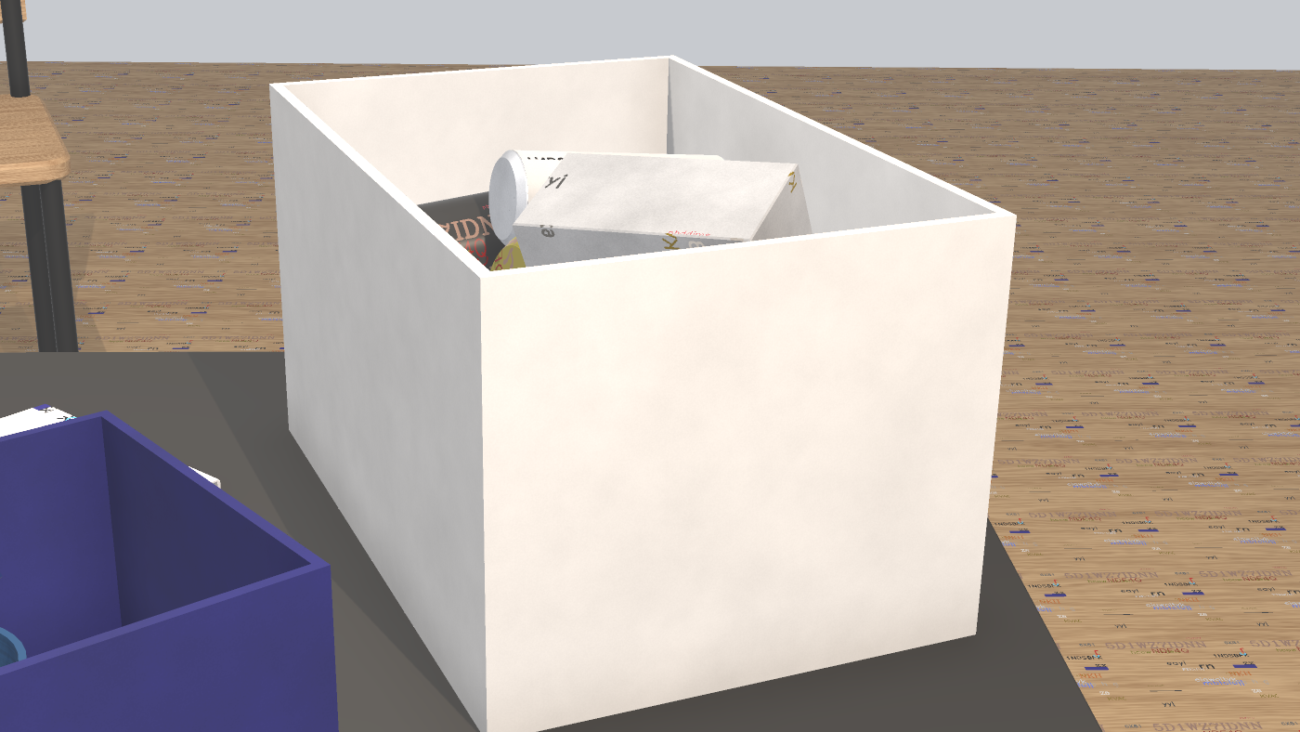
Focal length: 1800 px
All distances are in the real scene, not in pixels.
**Question:** Between pixel (796, 215) and pixel (1026, 450), what's the distance? Round it.
**Answer:** 1.9 m

**Question:** From the camera, how far is pixel (1183, 503)? Round it.
**Answer:** 2.5 m

**Question:** Give an estimate of the distance between pixel (818, 651) and pixel (654, 113). Round it.
**Answer:** 0.4 m

**Question:** What is the Euclidean distance between pixel (1071, 544) and pixel (1183, 503)? Round it.
**Answer:** 0.2 m

**Question:** Is pixel (1026, 450) nearer to the camera than pixel (818, 651), or the other way round?
**Answer:** pixel (818, 651)

**Question:** nearer the camera? pixel (654, 113) or pixel (1071, 544)
**Answer:** pixel (654, 113)

**Question:** From this vantage point, how far off is pixel (796, 215)? Round it.
**Answer:** 0.8 m

